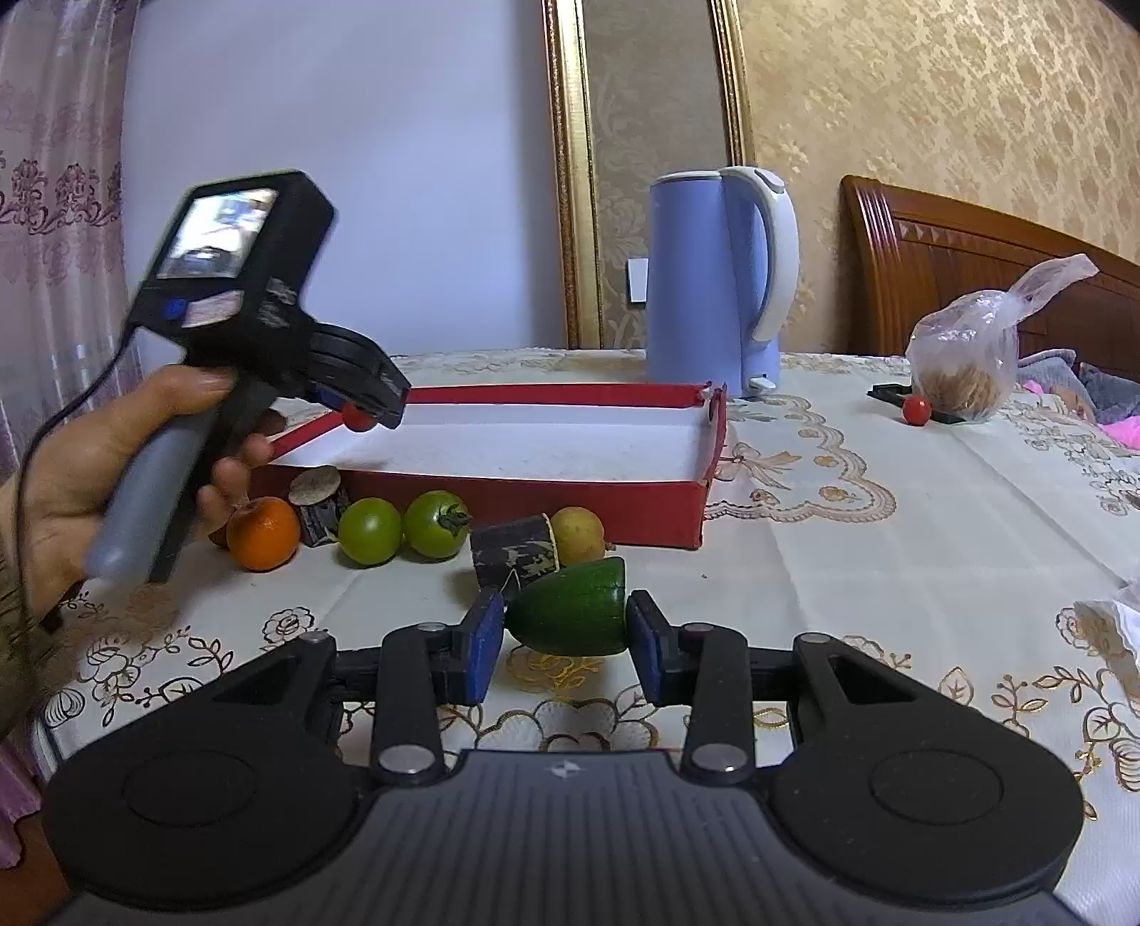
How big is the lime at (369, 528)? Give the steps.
Real span ≈ 3.4 cm
Opposite edges: (369, 498), (369, 565)
Apparent span = 565 - 498 = 67 px
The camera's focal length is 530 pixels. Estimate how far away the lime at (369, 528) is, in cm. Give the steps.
Distance from the camera = focal length * real span / apparent span = 530 * 3.4 / 67 = 26.9 cm
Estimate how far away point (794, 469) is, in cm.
33.7
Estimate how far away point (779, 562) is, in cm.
23.5
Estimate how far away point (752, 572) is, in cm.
23.1
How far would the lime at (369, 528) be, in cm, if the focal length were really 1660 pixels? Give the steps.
Distance from the camera = focal length * real span / apparent span = 1660 * 3.4 / 67 = 84.2 cm
